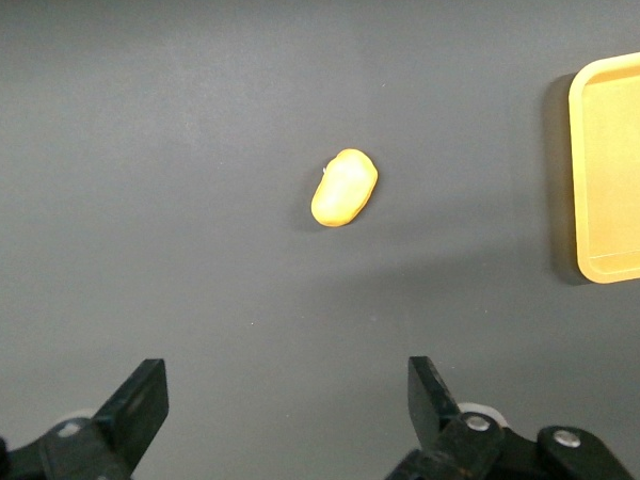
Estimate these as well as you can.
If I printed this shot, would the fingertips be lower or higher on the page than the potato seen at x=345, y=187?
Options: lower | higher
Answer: lower
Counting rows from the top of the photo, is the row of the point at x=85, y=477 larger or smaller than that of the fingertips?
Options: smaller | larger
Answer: larger
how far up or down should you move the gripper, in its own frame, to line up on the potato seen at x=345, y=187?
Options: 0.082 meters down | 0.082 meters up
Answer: 0.082 meters up
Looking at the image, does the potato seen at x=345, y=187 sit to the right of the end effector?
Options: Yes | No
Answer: Yes
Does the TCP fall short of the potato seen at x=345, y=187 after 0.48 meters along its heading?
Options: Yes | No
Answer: No
